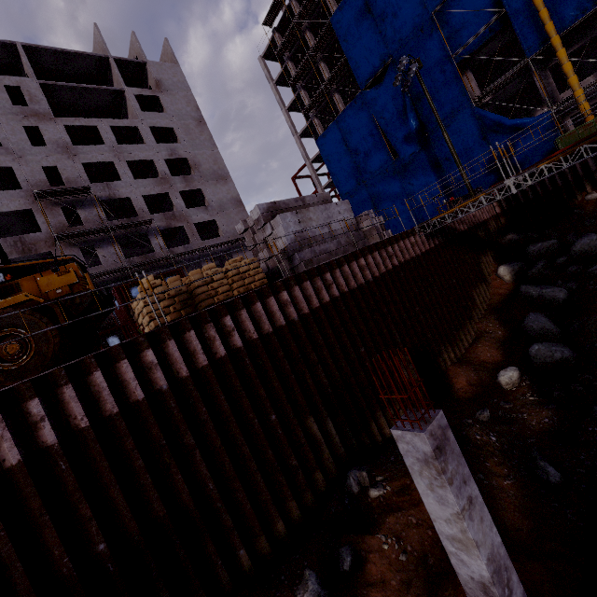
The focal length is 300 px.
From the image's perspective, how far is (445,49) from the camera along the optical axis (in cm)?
2492

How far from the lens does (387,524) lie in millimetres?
6395

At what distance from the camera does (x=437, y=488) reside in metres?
4.44

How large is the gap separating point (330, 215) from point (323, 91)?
31.5 meters

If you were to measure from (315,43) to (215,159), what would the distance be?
669 inches

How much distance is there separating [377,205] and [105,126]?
3005 centimetres

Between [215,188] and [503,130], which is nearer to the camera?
[503,130]

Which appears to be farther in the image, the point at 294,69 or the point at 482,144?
the point at 294,69

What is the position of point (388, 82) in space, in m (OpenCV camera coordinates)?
(8.67, -20.81, 28.77)

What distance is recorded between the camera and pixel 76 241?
2688cm

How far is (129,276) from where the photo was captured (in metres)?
28.6

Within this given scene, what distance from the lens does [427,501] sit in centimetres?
468

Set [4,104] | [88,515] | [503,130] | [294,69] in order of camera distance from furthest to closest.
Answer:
[294,69] → [4,104] → [503,130] → [88,515]

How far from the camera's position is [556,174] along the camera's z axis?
18188mm

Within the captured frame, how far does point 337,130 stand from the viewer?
34594 millimetres

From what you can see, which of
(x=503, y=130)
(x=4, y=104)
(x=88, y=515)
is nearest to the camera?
(x=88, y=515)

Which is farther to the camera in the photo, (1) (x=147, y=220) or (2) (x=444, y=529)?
(1) (x=147, y=220)

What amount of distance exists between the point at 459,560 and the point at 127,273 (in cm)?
3116

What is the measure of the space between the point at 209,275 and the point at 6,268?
525cm

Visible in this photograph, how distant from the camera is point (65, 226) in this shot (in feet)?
87.7

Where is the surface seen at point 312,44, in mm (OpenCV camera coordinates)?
(1593, -29938, 35156)

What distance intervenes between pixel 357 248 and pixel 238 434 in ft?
26.4

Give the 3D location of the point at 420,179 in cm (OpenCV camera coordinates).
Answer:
(1217, -1189, 2984)
